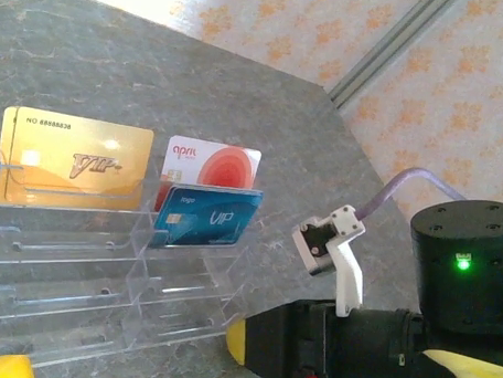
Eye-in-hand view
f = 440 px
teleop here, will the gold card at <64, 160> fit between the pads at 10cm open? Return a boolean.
True

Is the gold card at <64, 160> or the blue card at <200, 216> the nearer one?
The gold card.

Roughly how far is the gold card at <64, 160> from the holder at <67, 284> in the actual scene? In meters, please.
0.10m.

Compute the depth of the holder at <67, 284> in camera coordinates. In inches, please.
12in.

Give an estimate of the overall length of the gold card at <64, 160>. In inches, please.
4in.

